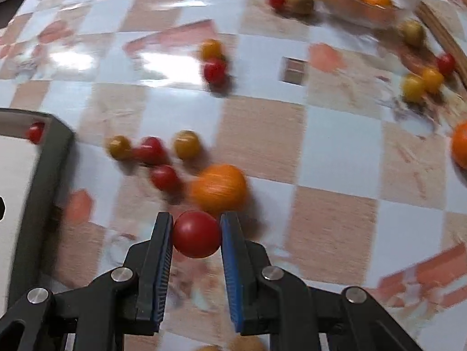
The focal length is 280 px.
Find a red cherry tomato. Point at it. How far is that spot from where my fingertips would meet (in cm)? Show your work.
Where the fingertips would meet: pixel (197, 228), depth ≈ 12.9 cm
Red cherry tomato: pixel (197, 233), depth ≈ 10.7 cm
Ahead = object depth - fingertip depth = 10.7 - 12.9 = -2.2 cm
Right of the fingertips ≈ 0.0 cm
Down from the fingertips ≈ -0.4 cm
Total distance = √(ahead² + right² + down²) = √((-2.2)² + 0.0² + (-0.4)²) = 2.2 cm
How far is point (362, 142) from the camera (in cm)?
18.4
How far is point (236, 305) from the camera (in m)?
0.067
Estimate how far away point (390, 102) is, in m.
0.186
